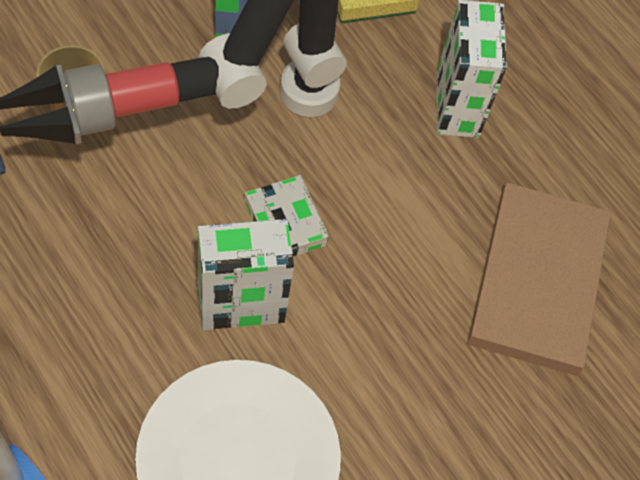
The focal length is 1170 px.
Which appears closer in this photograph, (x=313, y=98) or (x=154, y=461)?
(x=154, y=461)

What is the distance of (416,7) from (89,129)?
54.6 centimetres

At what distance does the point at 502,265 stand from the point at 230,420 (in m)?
0.384

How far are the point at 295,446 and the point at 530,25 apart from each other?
0.705m

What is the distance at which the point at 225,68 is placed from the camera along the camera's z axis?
133.8cm

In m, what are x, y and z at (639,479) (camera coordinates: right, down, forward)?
(0.370, 0.278, 1.359)

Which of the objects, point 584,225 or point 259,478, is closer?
point 259,478

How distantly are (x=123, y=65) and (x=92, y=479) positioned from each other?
1.844 ft

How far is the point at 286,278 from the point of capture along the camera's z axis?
1.298 meters

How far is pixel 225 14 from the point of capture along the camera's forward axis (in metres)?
1.529

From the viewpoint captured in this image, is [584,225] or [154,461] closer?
[154,461]

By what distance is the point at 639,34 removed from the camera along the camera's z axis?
65.59 inches

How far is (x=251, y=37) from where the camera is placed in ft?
4.314

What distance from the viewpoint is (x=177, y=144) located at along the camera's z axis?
151.2cm

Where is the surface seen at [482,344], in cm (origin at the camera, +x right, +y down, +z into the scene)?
(19.5, 12.5, 140.6)

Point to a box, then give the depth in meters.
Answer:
(244, 273), 1.272 meters

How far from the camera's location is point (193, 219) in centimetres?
146.4

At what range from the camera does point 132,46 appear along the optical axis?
1.577 meters
